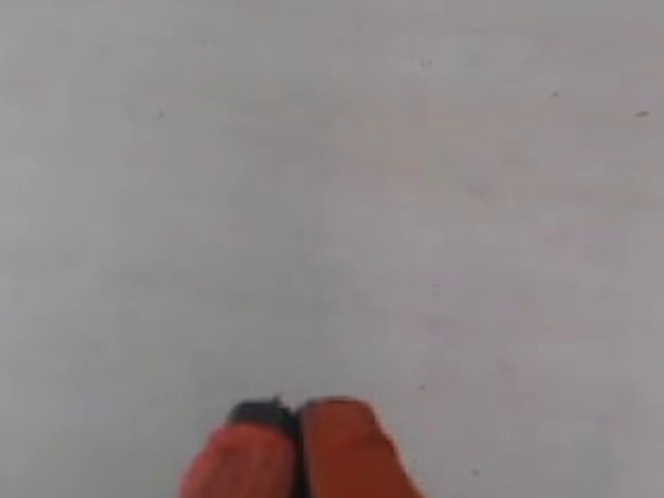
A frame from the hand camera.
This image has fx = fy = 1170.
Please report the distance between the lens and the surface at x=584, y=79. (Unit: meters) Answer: roughly 0.291 meters
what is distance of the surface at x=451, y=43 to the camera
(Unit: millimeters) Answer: roughly 295 millimeters
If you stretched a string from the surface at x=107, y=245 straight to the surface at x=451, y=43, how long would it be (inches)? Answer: roughly 4.0 inches
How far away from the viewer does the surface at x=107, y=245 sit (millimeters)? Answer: roughly 301 millimeters
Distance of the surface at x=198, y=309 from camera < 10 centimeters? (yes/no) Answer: no
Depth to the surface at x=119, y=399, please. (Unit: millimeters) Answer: roughly 298 millimeters
